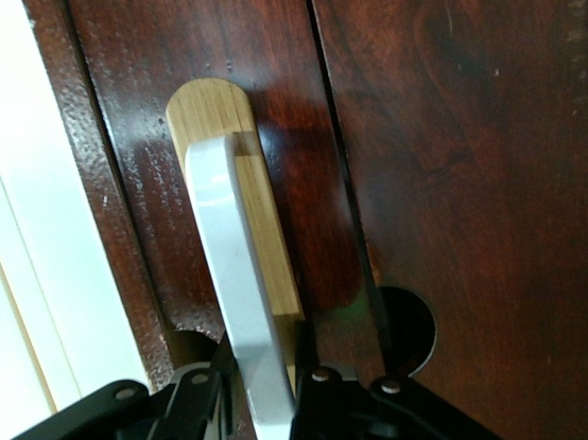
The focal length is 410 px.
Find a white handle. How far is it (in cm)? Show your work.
Position in the image: (212, 182)
Opposite edges: (217, 295), (264, 285)
Apparent size = √((264 - 217)² + (295 - 285)²) = 48 px
Physical size ≈ 1.5 cm
Depth = focal length · physical size / apparent size = 410 · 1.5 / 48 = 12.8 cm
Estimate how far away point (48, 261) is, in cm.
15.6
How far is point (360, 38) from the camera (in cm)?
14.3
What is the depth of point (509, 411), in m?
0.170
